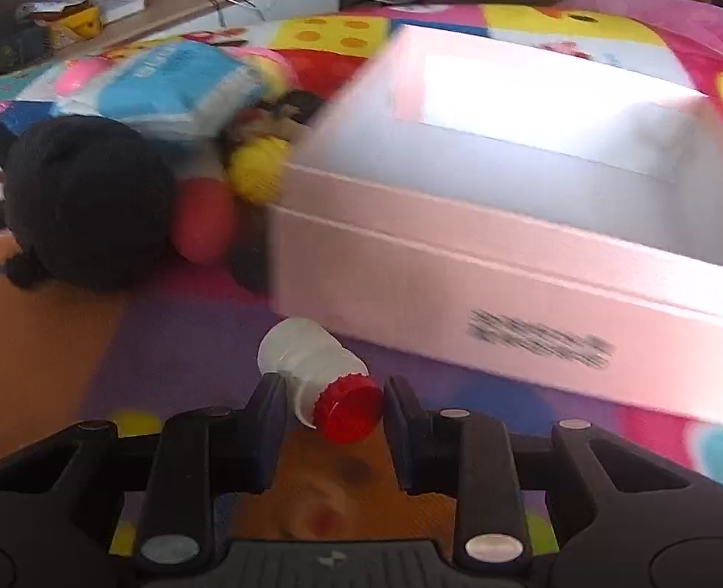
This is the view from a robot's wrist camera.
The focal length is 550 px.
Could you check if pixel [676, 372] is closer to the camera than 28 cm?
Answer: yes
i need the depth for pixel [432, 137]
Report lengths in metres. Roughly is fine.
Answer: 0.33 m or so.
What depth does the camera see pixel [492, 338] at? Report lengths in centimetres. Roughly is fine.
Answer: 19 cm, roughly.
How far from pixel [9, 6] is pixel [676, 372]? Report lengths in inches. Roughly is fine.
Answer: roughly 65 in
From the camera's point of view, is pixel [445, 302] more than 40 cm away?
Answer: no
